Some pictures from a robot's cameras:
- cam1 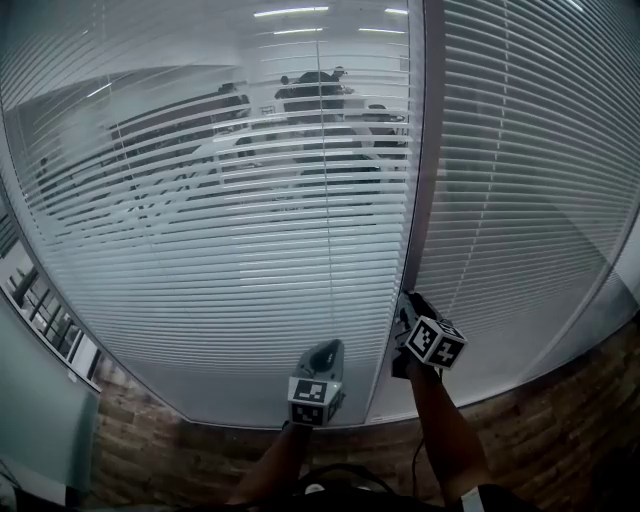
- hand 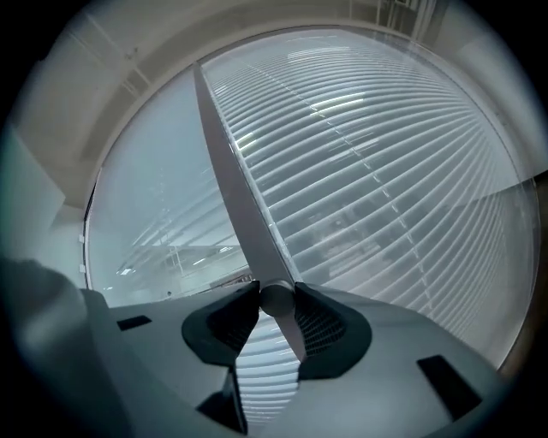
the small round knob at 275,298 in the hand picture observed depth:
10.2cm
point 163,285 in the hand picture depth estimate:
16.5cm
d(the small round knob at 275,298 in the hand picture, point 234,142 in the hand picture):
19.0cm
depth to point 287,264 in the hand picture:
11.2cm
